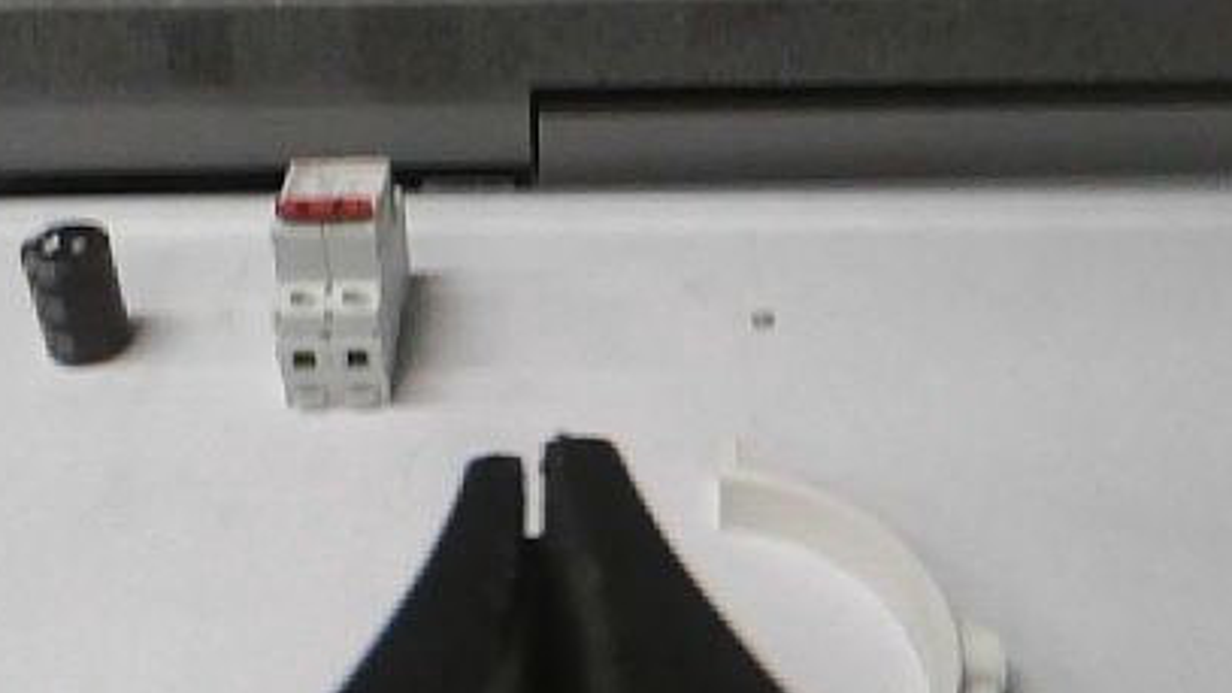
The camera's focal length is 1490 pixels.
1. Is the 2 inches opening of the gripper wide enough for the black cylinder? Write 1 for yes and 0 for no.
1
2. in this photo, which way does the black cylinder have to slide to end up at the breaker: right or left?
right
